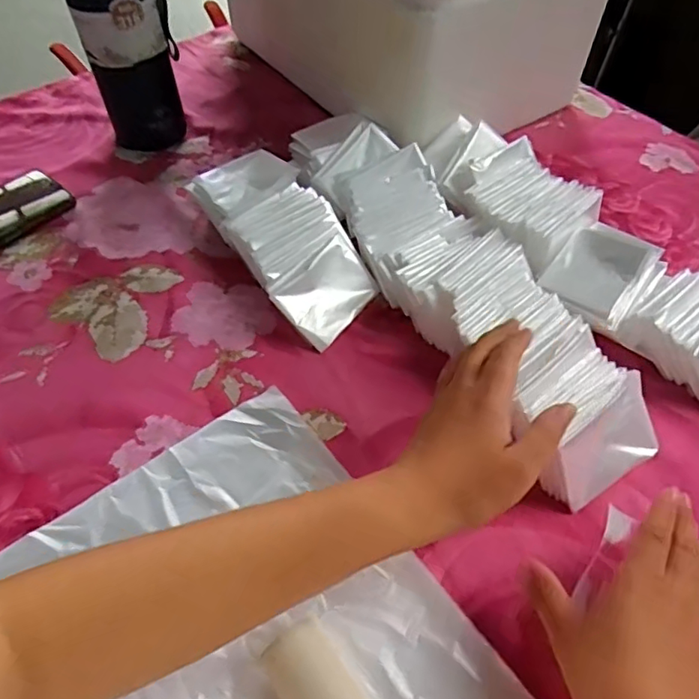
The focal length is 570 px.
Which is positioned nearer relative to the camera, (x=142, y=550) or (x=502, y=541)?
(x=142, y=550)

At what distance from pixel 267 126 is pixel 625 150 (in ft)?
1.318

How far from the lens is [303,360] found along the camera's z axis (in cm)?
47.1

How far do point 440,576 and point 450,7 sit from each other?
0.449 meters

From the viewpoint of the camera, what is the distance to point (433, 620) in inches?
13.79

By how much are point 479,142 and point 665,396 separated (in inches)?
11.17

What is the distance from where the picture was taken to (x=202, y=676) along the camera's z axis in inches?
13.06

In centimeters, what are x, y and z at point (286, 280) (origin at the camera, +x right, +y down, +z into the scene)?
(-5.2, -5.7, 47.1)

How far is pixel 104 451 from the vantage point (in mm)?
418

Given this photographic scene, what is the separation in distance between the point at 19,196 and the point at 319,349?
33.8 cm

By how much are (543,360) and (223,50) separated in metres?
0.611

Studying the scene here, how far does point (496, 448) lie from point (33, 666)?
229 mm

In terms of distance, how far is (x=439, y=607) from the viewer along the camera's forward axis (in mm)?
354

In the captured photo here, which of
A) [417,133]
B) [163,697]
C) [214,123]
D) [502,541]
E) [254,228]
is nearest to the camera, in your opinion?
[163,697]

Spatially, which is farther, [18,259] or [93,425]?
[18,259]

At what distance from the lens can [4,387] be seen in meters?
0.444

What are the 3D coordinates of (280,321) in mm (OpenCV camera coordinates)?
(-59, -24, 491)

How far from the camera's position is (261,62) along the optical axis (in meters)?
0.744

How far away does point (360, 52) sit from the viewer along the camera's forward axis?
1.894 feet

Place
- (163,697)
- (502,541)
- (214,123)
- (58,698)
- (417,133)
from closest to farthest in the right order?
(58,698), (163,697), (502,541), (417,133), (214,123)

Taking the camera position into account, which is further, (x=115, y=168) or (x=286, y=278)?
(x=115, y=168)

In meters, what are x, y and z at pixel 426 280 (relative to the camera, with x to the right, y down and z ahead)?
(0.062, -0.055, 0.460)

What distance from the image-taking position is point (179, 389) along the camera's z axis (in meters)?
0.452
